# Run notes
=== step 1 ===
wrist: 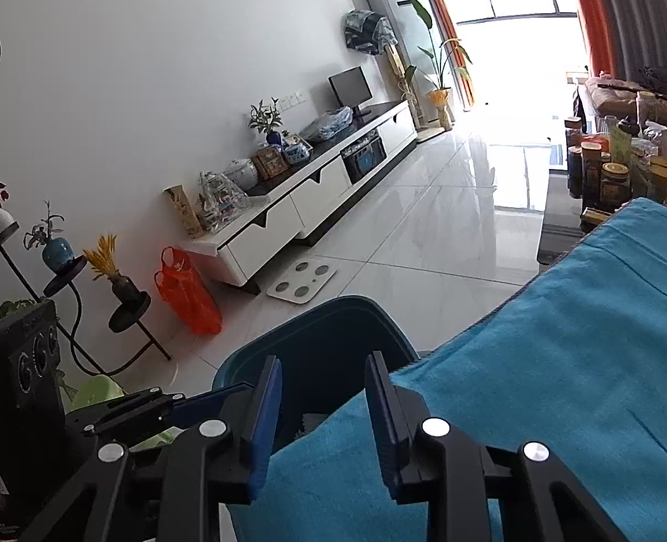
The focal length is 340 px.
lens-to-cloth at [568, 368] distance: 0.16 m.
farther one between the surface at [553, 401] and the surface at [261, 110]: The surface at [261, 110].
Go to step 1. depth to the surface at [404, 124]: 2.51 m.
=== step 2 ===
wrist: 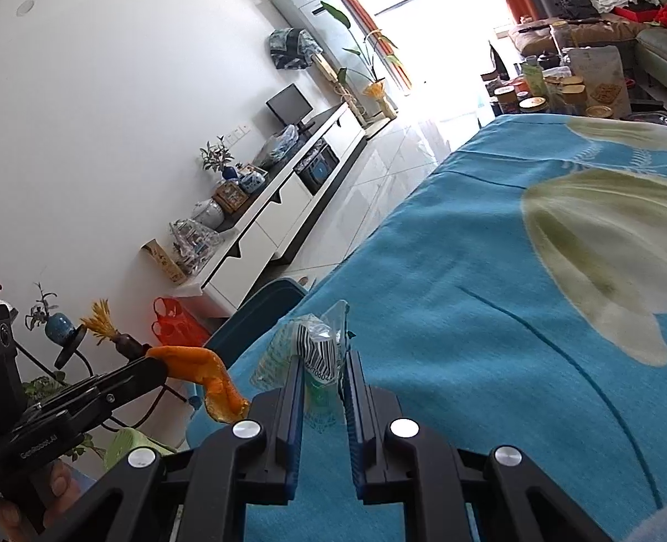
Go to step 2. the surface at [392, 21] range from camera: 3.05 m.
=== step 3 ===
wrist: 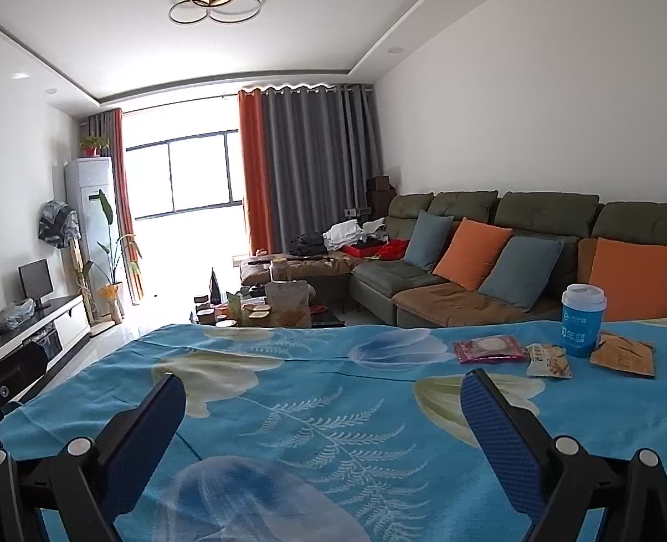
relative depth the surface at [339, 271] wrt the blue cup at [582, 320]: 2.19 m.
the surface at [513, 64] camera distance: 1.66 m.
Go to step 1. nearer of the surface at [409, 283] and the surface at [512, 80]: The surface at [409, 283].
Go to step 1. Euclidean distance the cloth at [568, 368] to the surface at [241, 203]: 1.68 m.
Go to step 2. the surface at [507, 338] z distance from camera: 0.15 m.
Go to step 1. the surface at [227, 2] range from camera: 1.58 m.
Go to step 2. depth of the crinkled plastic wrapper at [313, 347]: 0.11 m.
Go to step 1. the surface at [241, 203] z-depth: 1.68 m.
